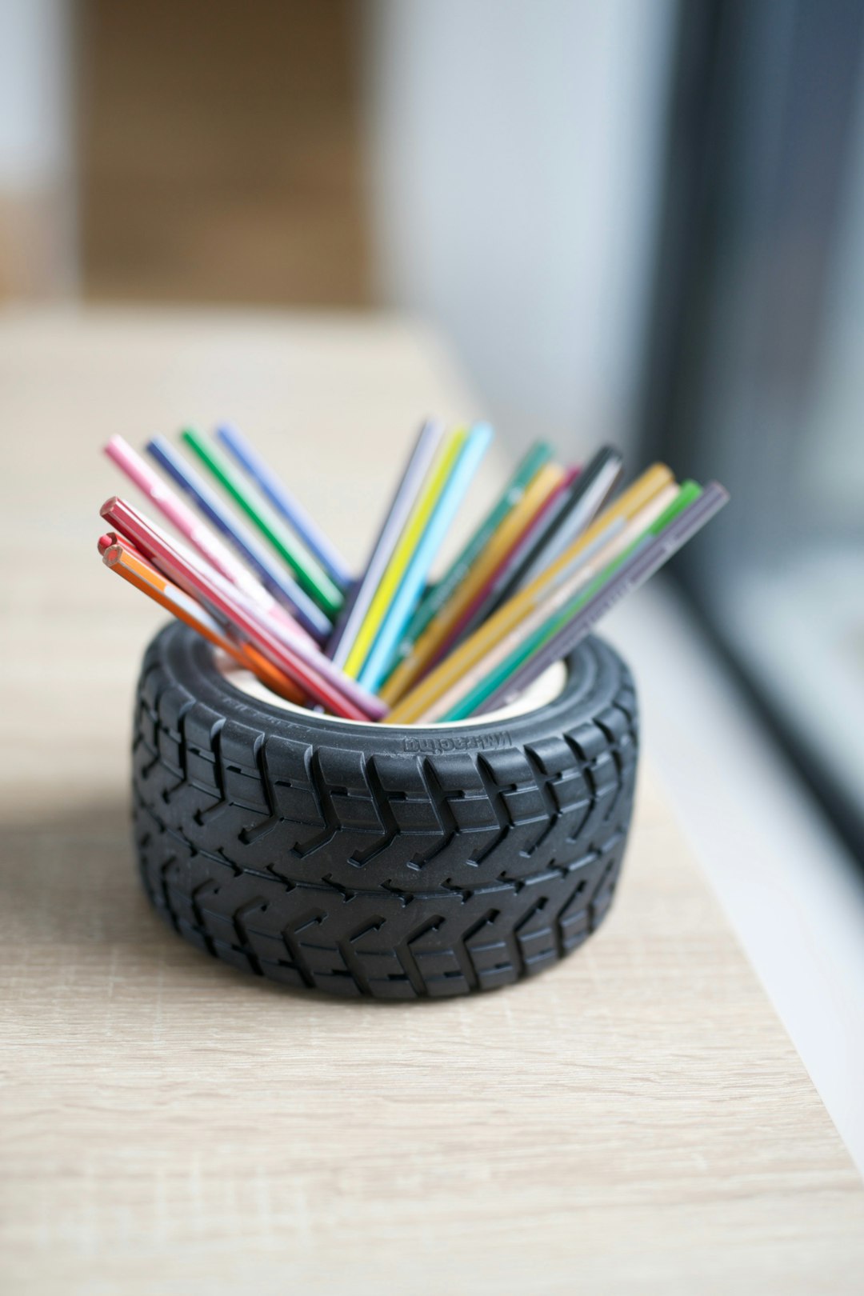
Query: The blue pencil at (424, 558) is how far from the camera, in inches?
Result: 22.8 in
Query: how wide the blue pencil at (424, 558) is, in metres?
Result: 0.006 m
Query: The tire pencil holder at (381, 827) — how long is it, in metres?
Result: 0.126 m
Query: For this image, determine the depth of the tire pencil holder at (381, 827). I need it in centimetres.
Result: 48.0 cm
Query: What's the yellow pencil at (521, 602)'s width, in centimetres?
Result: 0.6 cm
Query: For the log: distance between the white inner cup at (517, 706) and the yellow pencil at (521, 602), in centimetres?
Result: 3.6 cm
